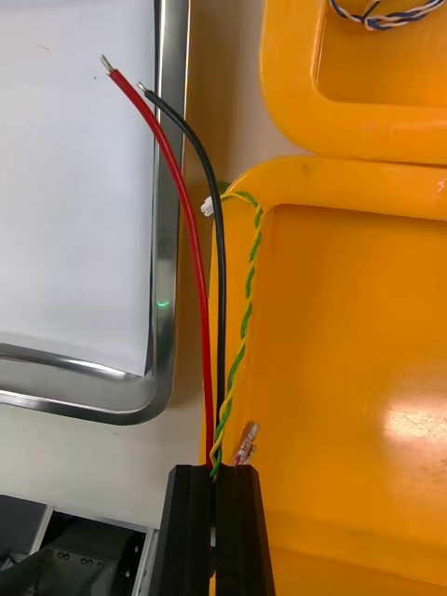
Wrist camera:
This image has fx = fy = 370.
Question: Depth of the point at (273, 473) from the viewer, in centimeters? Use a full sentence.
Answer: Looking through the camera, the point at (273, 473) is about 25.6 centimetres away.

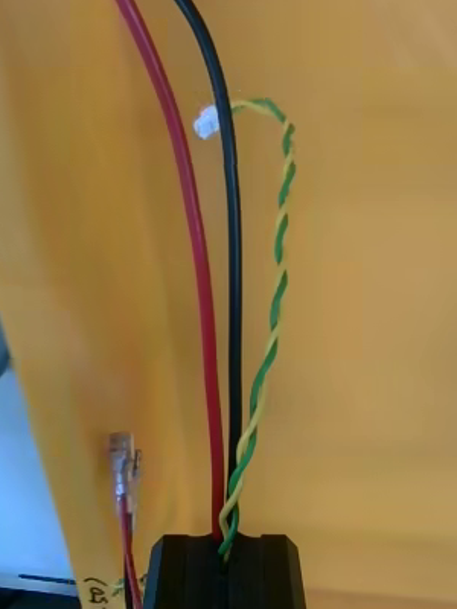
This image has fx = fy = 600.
Question: Depth of the point at (384, 122) from the viewer, in centimeters? Use a full sentence.
Answer: Looking through the camera, the point at (384, 122) is about 16.9 centimetres away.

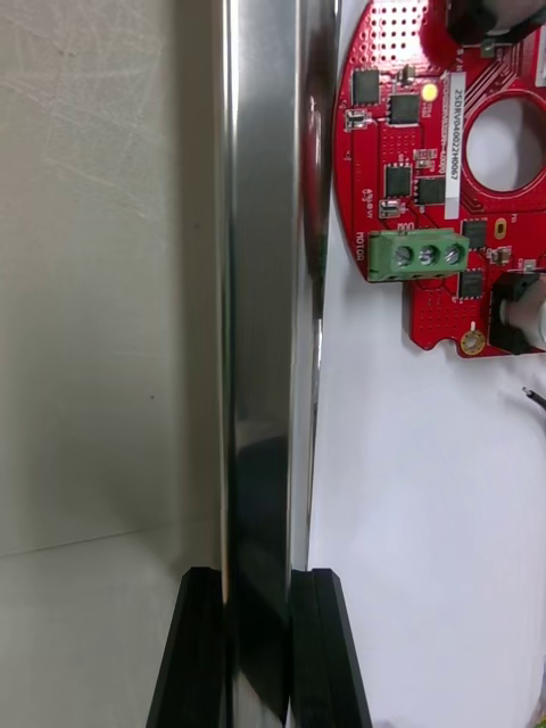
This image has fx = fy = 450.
Question: Depth of the point at (81, 113) from the viewer, in centimeters? Use a full sentence.
Answer: Looking through the camera, the point at (81, 113) is about 8.1 centimetres away.

